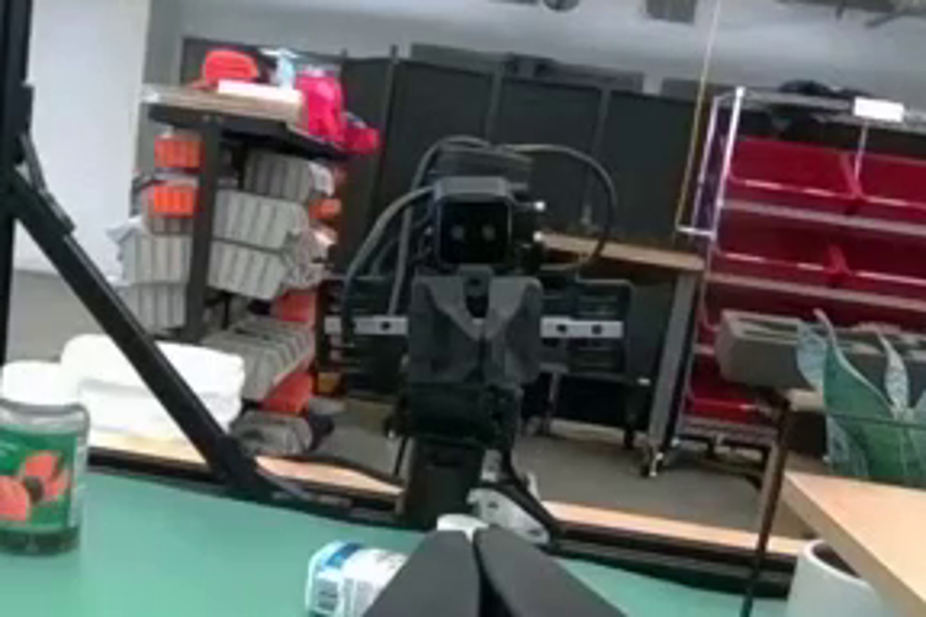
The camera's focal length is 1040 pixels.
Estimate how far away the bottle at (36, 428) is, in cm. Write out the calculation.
Actual size ≈ 11.8 cm
Opposite edges: (36, 361), (36, 551)
Size in pixels = 551 - 361 = 190 px
Depth = focal length * actual size / size in pixels = 1040 * 11.8 / 190 = 64.6 cm
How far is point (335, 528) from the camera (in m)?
0.755
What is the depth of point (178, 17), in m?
5.026
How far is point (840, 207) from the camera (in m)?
3.981
